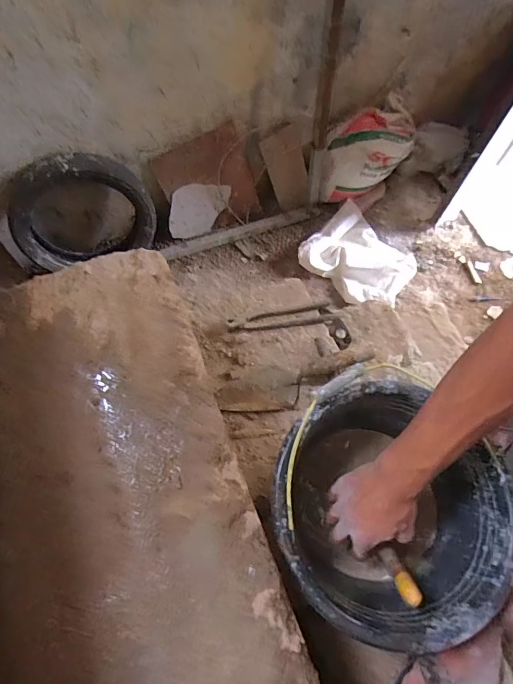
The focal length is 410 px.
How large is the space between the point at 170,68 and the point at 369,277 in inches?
39.85

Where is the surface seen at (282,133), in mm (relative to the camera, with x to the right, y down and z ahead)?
(99, -783, 1554)

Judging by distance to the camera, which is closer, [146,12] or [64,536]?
[64,536]

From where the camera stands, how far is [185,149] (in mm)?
1506

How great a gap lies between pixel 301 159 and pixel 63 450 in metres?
1.497

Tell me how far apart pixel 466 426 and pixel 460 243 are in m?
1.571

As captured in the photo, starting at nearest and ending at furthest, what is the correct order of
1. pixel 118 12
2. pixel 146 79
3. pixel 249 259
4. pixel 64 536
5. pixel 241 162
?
pixel 64 536 < pixel 118 12 < pixel 146 79 < pixel 241 162 < pixel 249 259

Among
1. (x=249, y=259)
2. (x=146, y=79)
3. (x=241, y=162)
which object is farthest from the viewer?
(x=249, y=259)

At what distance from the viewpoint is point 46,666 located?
0.385 m

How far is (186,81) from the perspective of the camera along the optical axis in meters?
1.317

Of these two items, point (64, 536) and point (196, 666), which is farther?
point (64, 536)

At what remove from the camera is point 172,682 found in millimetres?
383

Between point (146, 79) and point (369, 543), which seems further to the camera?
point (146, 79)

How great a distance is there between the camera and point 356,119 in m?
1.540

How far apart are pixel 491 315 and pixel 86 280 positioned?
5.299 feet

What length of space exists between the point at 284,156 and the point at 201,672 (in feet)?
5.305

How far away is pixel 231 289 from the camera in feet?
5.666

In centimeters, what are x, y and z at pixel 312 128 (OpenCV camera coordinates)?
(20.8, -80.0, 155.4)

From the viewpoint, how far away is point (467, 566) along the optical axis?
1.731ft

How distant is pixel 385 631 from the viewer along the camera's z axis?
18.27 inches

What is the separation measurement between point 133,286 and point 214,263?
4.037 feet

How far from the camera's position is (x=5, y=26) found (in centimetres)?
102.8

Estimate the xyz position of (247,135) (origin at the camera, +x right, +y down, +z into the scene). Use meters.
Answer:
(-0.032, -0.764, 1.533)
